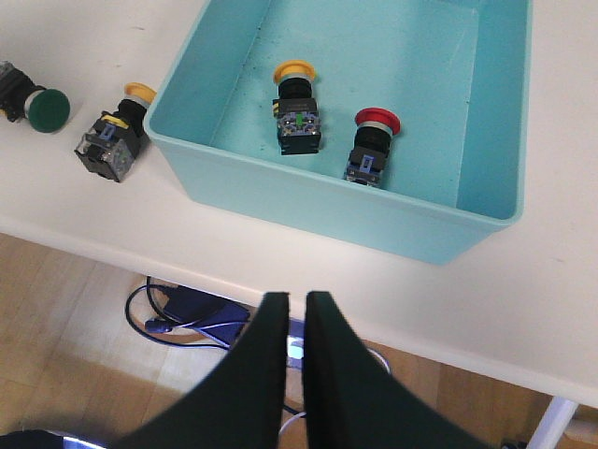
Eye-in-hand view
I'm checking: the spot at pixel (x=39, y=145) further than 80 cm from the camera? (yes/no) no
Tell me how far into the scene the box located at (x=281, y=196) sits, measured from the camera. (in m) It's about 0.320 m away.
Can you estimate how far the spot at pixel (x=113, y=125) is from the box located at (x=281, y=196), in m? 0.154 m or so.
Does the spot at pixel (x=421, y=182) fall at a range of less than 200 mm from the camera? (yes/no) no
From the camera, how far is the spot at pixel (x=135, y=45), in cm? Maybe 45.7 cm.
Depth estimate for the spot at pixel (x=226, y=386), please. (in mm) Somewhere near 72 mm.
